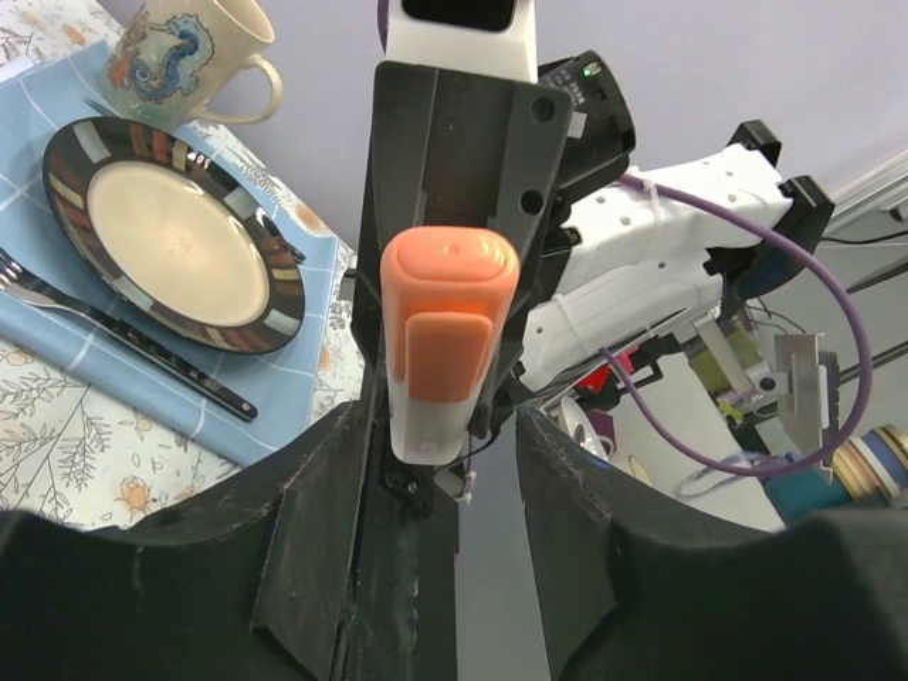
Which half of the photo would a careless crop have to discard to lose the plate at 168,227, right or left?
Answer:
Left
To slide the plate at 168,227 toward the centre of the photo, which side of it should I push, left or right?
Answer:
Left
